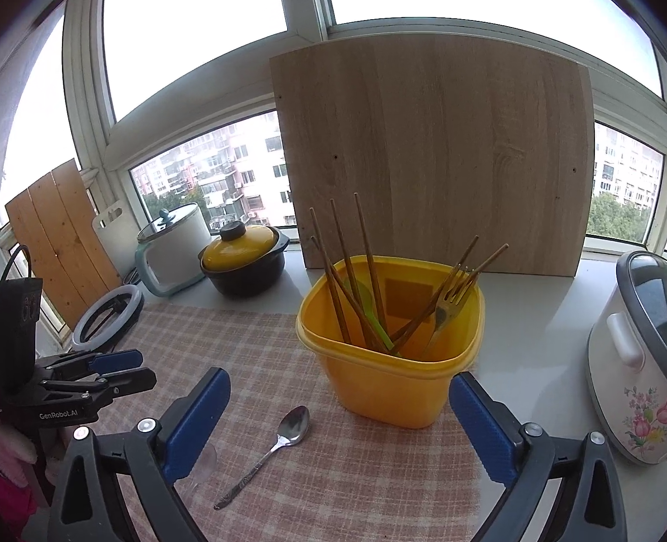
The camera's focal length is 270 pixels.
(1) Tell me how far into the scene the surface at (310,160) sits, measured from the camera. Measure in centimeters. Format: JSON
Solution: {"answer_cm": 42.0}
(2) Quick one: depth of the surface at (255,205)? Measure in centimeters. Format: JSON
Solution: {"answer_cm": 63.5}
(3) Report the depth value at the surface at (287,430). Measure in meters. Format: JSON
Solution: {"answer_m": 0.252}
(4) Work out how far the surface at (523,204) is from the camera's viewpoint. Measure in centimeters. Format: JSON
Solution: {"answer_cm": 35.2}
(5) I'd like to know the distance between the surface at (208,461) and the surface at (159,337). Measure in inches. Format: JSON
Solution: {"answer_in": 11.3}
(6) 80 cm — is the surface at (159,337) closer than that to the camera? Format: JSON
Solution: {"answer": true}
